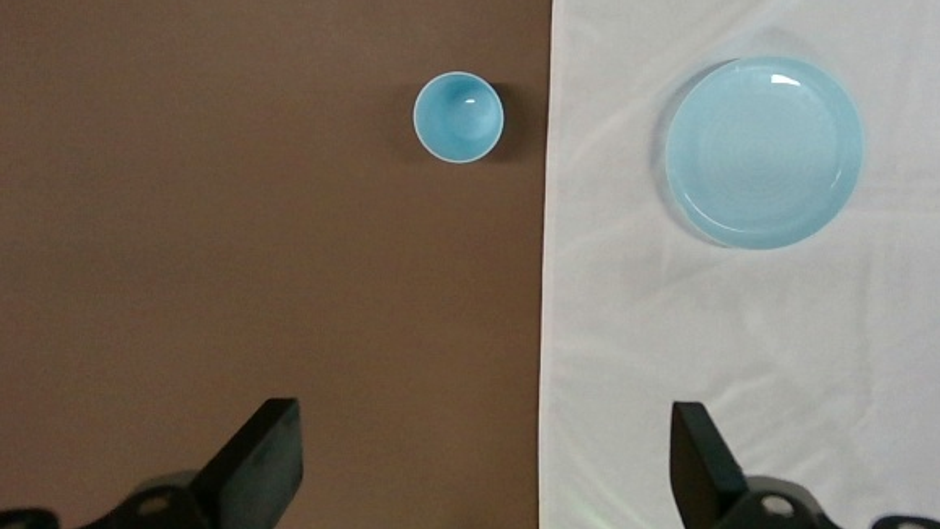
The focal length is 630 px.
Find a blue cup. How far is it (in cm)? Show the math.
Position in the image: (458, 117)
Endpoints: (413, 117), (504, 117)
Size in pixels = 504 − 413 = 91 px
Physical size ≈ 8.5 cm
Depth = focal length × physical size ÷ size in pixels = 630 × 8.5 ÷ 91 = 58.8 cm
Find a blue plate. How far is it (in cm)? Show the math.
Position in the image: (763, 151)
Endpoints: (663, 153), (862, 153)
Size in pixels = 862 − 663 = 199 px
Physical size ≈ 18.9 cm
Depth = focal length × physical size ÷ size in pixels = 630 × 18.9 ÷ 199 = 59.8 cm
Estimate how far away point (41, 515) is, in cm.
10.2
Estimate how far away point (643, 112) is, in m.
0.602
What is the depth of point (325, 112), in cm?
61.8
